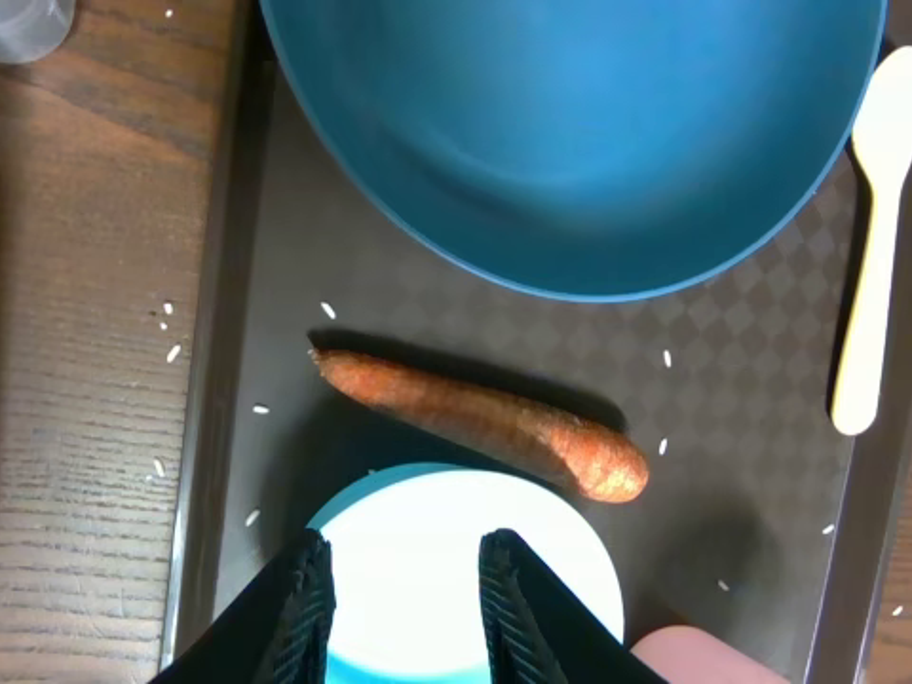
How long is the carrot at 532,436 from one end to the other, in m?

close to 0.130 m

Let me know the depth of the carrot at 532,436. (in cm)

Looks like 21.8 cm.

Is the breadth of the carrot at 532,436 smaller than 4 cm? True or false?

True.

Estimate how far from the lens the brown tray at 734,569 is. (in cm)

Somewhere near 26.7 cm.

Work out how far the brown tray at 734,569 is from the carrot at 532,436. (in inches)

I get 5.1 in.

